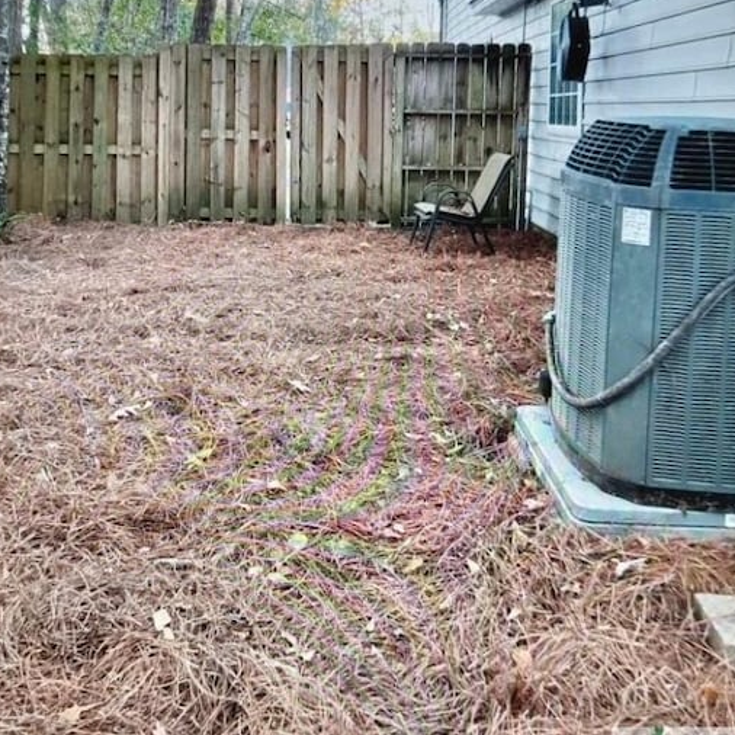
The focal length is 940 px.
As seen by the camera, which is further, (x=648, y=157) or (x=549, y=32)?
(x=549, y=32)

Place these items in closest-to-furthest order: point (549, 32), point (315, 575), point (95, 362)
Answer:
point (315, 575) < point (95, 362) < point (549, 32)

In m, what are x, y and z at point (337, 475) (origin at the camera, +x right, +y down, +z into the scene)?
(-0.10, 0.37, 3.18)

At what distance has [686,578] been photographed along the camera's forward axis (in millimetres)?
2362

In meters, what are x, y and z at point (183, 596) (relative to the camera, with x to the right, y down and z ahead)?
(-0.47, 0.58, 2.39)

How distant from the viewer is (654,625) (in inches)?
87.9

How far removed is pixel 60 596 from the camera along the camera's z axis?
2342 millimetres

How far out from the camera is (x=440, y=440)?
348 centimetres

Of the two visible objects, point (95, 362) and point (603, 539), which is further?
point (95, 362)

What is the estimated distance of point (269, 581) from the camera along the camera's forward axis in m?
2.48

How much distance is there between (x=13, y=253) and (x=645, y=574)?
6138 mm

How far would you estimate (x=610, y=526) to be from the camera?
8.49ft

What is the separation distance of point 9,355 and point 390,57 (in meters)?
5.93

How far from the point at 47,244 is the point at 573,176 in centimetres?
588

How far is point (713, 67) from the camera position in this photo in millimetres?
4980

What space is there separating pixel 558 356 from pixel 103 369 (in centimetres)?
207

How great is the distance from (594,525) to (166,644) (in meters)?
1.19

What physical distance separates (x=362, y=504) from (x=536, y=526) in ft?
1.81

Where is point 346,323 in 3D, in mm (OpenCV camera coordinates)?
(-115, -241, 5084)

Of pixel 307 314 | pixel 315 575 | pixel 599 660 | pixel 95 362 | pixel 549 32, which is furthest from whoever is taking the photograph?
pixel 549 32

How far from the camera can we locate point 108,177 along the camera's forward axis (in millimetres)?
9132

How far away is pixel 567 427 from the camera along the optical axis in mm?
2940

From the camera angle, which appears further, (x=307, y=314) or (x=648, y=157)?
(x=307, y=314)
